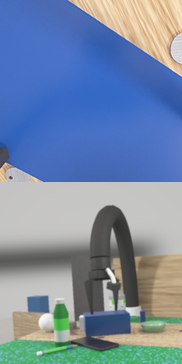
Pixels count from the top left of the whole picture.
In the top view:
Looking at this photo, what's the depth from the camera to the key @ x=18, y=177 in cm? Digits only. 17.3
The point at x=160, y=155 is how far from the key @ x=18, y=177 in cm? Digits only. 14.7
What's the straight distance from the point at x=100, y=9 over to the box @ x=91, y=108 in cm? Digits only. 9.0
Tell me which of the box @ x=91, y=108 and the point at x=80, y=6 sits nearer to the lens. box @ x=91, y=108
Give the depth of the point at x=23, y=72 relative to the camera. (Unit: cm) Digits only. 8.2
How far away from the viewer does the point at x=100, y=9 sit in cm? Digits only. 13.7
